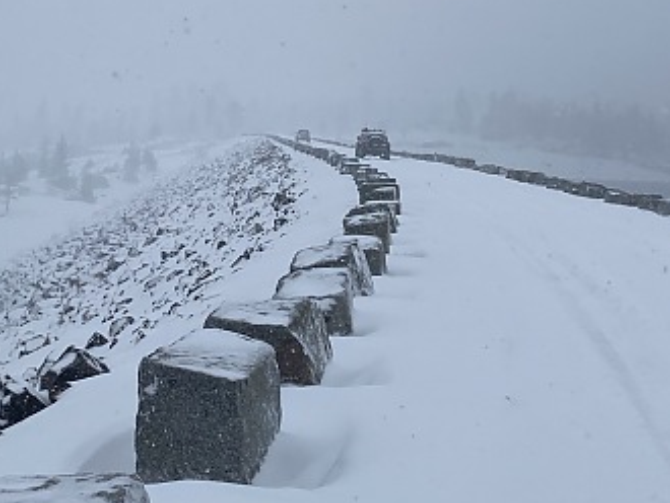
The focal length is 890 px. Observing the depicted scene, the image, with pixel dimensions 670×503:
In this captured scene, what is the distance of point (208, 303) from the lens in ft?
28.1

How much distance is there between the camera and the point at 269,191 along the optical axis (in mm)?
22769

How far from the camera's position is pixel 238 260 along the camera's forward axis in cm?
1145

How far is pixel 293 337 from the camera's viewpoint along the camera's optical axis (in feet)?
17.1

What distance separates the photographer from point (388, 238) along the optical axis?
10.8 m

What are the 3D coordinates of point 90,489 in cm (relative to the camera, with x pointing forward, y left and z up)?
(298, 82, -78)

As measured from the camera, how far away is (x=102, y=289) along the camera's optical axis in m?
17.7

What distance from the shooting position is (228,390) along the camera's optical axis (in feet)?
12.9

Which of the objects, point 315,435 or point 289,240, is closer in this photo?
point 315,435

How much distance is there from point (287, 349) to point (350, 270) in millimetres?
2337

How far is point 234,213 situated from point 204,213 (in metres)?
3.72

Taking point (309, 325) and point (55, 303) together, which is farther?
point (55, 303)

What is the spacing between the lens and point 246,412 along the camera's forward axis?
400 cm

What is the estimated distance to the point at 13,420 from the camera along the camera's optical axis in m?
6.00

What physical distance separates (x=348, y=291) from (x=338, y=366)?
104 cm

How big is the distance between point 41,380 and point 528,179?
72.4 ft

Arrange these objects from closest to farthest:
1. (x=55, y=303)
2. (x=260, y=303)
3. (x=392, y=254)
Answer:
1. (x=260, y=303)
2. (x=392, y=254)
3. (x=55, y=303)

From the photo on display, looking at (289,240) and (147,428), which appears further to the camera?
(289,240)

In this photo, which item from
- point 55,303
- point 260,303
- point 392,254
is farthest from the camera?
point 55,303

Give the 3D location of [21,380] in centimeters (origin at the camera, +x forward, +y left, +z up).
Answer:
(640, 229, -93)

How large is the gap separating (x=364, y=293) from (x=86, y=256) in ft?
72.7

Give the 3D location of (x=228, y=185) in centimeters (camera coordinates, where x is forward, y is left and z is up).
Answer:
(3108, 382, 234)

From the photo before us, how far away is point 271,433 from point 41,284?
22.2 m
